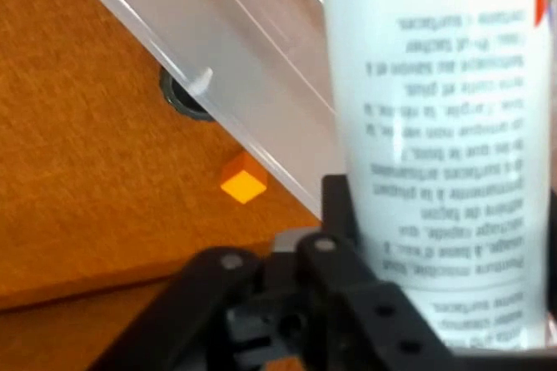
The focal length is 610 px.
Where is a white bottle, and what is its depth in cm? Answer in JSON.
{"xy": [440, 90], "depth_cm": 12.3}
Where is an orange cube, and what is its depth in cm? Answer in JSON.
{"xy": [244, 177], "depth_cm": 49.6}
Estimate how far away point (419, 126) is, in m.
0.126
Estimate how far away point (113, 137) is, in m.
0.491
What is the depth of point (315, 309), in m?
0.113
